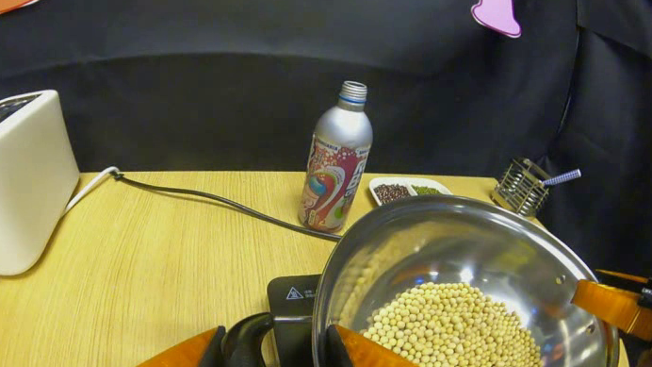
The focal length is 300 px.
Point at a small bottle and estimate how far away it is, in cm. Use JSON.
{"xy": [340, 147], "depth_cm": 26.8}
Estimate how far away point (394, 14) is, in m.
0.415
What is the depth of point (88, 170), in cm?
47.0
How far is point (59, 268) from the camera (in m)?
0.241
